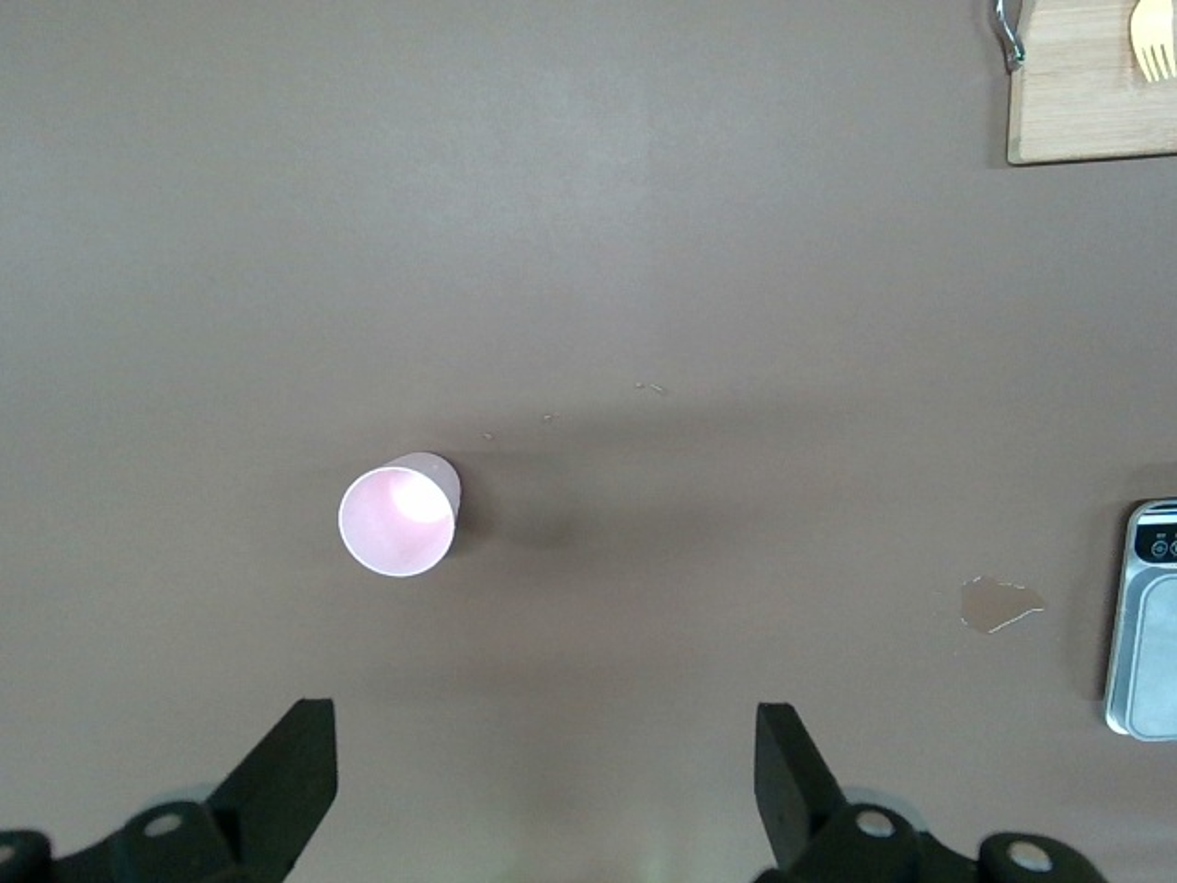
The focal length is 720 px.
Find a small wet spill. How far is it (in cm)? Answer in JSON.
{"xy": [990, 606], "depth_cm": 57.8}
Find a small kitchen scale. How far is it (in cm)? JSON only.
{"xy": [1142, 670], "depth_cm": 55.8}
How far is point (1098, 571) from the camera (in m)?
0.572
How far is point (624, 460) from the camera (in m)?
0.546
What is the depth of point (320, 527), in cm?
55.7
